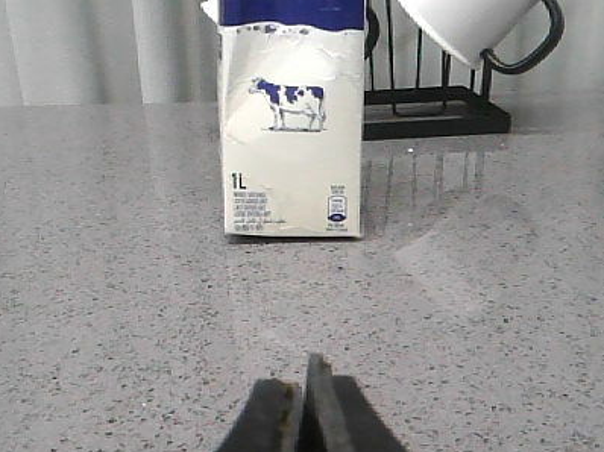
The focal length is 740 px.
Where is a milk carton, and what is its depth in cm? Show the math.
Location: (292, 81)
Edge pixels: (217, 80), (363, 84)
Apparent span = √((363 - 217)² + (84 - 80)²) = 146 px
Real span ≈ 7.3 cm
Distance from the camera = focal length · real span / apparent span = 740 · 7.3 / 146 = 37.0 cm
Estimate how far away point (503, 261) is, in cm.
37.7
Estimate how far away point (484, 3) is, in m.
0.54
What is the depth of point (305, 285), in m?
0.36
